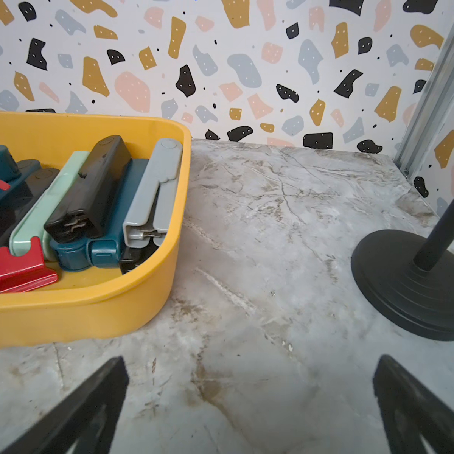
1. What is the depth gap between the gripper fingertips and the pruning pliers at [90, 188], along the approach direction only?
Approximately 14.6 centimeters.
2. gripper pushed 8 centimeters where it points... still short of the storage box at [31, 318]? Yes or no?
No.
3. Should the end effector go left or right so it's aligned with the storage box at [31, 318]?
left
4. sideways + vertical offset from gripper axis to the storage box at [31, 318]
In the gripper's frame, pointing the fingers straight at the storage box at [31, 318] calls for a shift of 13.0 centimeters to the left and 2.4 centimeters down.
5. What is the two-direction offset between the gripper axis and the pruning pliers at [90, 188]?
Shift 14.2 centimeters to the left and 1.6 centimeters up.
